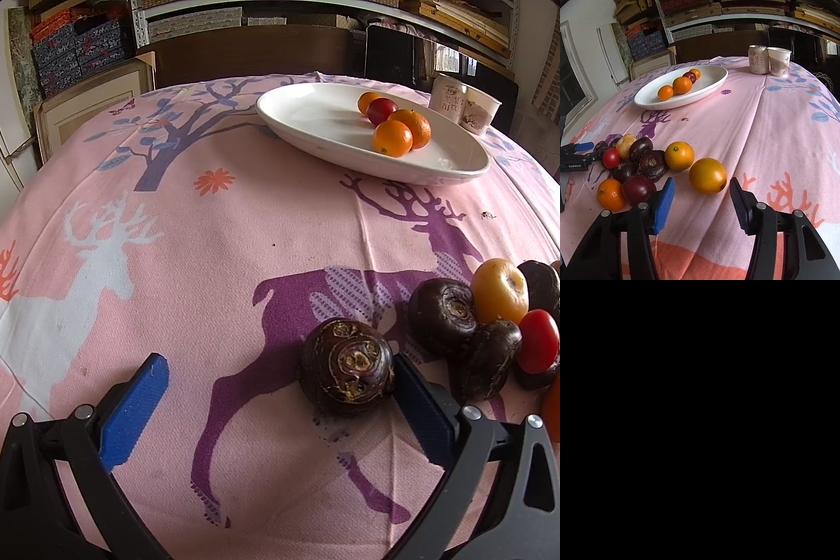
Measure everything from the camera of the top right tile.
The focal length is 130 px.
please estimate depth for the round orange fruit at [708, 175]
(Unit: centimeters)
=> Its depth is about 11.1 cm.
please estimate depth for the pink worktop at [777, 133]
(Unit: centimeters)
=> Its depth is about 16.7 cm.
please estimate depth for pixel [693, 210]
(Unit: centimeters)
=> Its depth is about 12.5 cm.
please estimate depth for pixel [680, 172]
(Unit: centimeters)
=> Its depth is about 16.5 cm.
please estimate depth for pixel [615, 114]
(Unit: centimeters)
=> Its depth is about 37.5 cm.
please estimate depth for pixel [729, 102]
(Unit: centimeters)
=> Its depth is about 25.4 cm.
